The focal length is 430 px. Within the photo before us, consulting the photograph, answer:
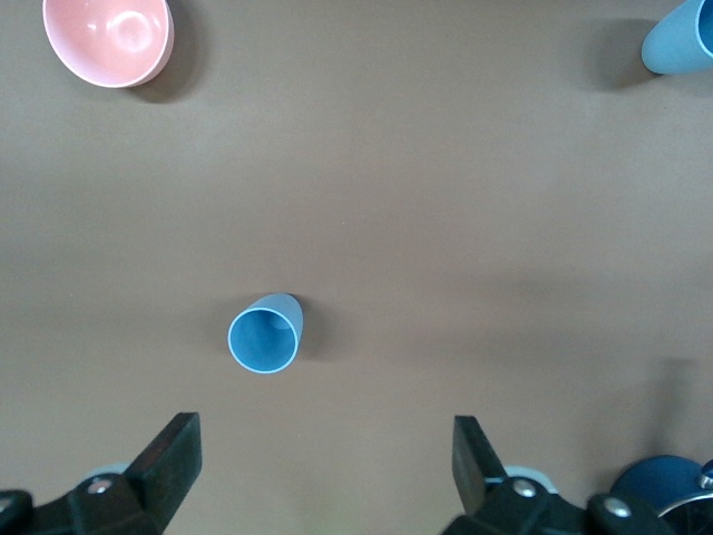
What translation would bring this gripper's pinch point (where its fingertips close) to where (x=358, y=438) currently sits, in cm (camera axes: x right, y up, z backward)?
(0.9, -18.5, -45.8)

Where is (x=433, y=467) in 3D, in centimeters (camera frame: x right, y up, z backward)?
(10.9, -29.1, -62.9)

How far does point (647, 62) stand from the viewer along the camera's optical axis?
0.497 m

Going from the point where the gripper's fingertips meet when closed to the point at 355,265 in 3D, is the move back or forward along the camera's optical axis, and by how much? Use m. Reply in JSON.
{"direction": "forward", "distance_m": 0.402}

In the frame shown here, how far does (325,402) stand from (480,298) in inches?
10.24

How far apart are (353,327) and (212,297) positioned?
19.5 centimetres

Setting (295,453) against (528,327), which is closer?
(528,327)

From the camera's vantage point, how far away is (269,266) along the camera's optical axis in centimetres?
57.0

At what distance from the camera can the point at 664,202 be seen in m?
0.537

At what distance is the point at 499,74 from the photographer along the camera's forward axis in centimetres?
51.1

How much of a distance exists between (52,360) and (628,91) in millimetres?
839

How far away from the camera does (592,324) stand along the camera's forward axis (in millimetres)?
575

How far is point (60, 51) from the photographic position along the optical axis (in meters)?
0.468

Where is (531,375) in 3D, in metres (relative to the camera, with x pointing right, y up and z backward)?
(0.238, -0.146, -0.593)

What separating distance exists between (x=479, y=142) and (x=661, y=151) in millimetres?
223

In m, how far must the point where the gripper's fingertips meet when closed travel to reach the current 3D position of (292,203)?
0.420

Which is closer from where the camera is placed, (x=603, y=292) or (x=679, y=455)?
(x=603, y=292)

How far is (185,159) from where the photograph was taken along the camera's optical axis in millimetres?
543

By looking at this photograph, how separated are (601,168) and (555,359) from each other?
0.256m

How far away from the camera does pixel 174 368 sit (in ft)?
1.987

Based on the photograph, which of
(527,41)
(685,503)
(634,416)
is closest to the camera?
(527,41)

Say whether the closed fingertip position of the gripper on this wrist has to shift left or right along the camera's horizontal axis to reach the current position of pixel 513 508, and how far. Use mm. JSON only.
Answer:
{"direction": "right", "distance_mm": 46}

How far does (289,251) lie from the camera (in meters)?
0.565

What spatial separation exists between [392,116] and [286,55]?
14.6 centimetres

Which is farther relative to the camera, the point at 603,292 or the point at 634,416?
the point at 634,416

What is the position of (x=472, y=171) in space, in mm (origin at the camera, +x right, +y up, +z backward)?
(141, 122, -536)

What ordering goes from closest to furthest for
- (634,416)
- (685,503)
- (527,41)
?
(527,41) → (685,503) → (634,416)
